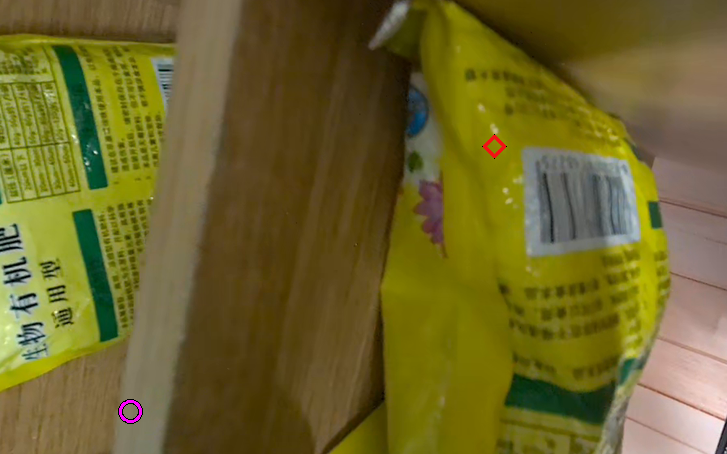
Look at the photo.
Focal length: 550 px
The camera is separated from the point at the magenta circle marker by 8.4 cm.
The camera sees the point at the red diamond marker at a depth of 8.2 cm.
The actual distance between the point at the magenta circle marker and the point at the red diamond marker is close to 6.4 cm.
